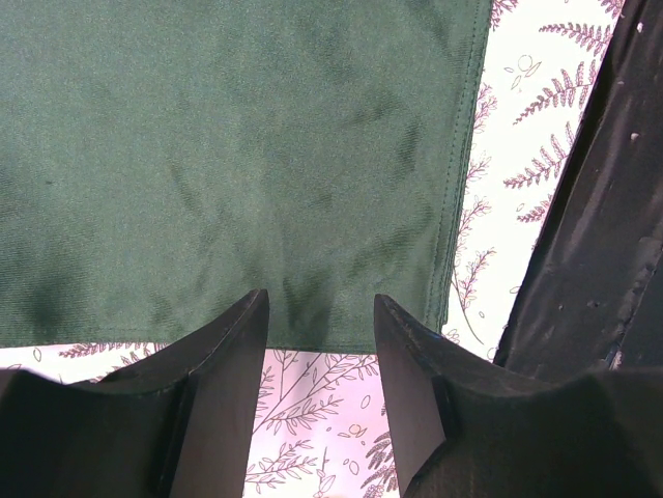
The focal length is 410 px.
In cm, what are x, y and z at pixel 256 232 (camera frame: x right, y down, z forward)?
(-3.0, -0.9, 18.5)

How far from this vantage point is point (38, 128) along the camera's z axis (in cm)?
16.7

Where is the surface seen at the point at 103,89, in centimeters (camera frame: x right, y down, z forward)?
(-9.1, -6.8, 16.7)

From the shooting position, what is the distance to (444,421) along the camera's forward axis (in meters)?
0.06

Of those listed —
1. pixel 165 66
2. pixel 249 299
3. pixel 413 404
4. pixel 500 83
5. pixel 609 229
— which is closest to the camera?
pixel 413 404

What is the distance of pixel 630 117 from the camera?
0.664ft

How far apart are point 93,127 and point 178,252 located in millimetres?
63

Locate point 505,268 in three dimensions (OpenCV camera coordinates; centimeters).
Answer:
(9.3, 0.8, 20.8)

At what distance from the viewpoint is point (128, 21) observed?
0.536 feet

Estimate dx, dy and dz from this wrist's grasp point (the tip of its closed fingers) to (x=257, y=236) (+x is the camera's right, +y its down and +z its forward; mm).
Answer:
(-29, -26, 36)

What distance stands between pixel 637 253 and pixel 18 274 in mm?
307

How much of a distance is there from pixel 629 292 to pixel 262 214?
0.20 meters

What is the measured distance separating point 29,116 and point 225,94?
80mm

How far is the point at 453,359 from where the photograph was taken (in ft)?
0.28

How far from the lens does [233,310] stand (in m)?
0.12

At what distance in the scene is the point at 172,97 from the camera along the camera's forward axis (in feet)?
0.56

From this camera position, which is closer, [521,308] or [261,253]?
[261,253]

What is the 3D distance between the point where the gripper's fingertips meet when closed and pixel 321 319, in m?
0.05

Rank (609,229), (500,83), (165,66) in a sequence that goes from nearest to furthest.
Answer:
(165,66)
(500,83)
(609,229)

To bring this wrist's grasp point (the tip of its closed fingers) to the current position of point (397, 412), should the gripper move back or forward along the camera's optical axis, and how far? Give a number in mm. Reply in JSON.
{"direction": "back", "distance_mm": 46}

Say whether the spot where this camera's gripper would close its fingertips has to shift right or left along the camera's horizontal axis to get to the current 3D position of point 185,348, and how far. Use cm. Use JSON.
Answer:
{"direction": "left", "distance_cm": 3.0}

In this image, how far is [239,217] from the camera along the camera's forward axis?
0.18 meters

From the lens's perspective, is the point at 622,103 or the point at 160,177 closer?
the point at 160,177

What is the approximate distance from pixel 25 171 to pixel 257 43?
0.11 metres

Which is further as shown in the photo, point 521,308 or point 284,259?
point 521,308

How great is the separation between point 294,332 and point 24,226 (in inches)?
5.01

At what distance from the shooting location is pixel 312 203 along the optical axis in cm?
18.6
